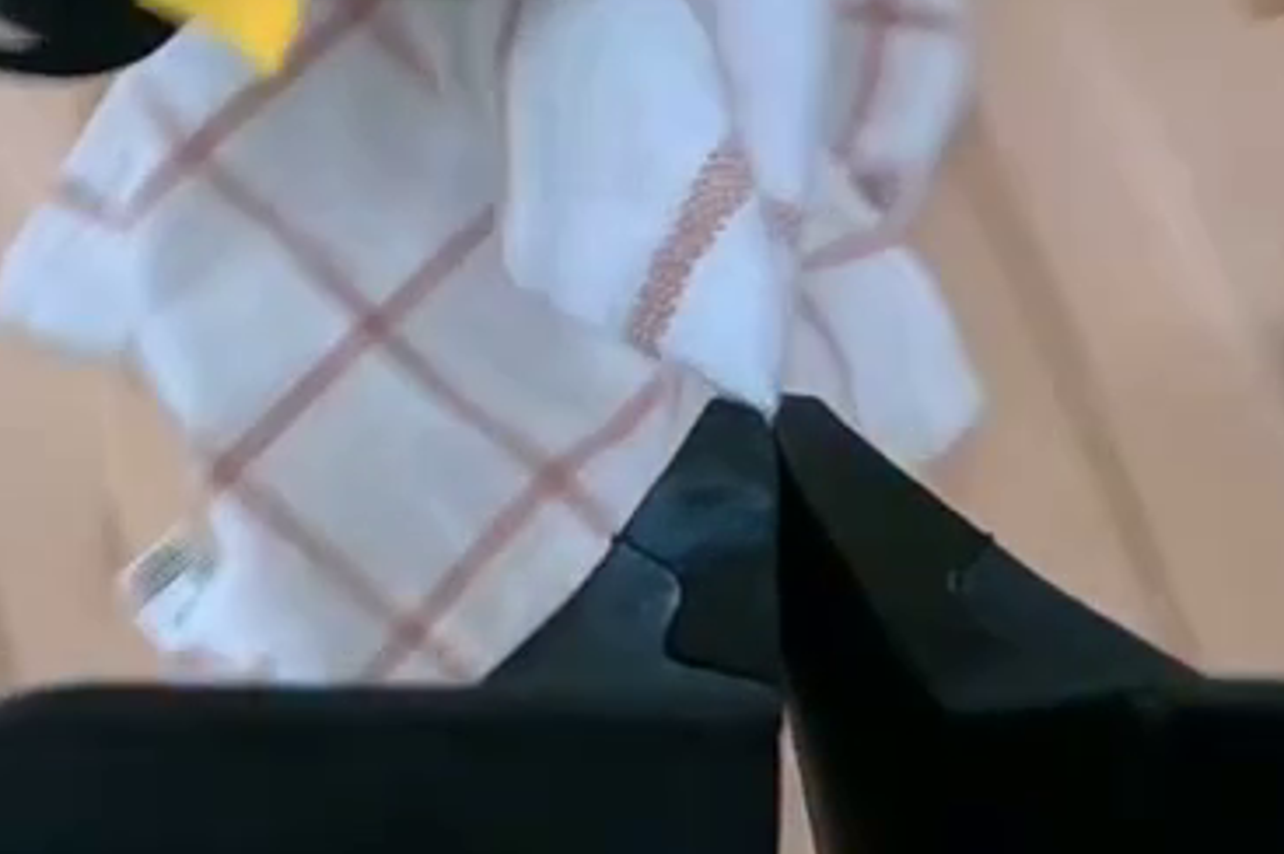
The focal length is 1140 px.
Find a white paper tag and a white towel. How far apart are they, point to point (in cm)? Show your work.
White paper tag: at (166, 575), depth ~ 31.9 cm
White towel: at (446, 253), depth ~ 29.9 cm
Difference across the image ~ 12.2 cm
Depth difference = 31.9 - 29.9 = 2.0 cm
Straight-line distance = sqrt(difference across the image**2 + depth difference**2) = sqrt(12.2**2 + 2.0**2) = 12.4 cm
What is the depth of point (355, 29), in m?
0.298
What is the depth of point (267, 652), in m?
0.298
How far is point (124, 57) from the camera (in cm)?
19.4
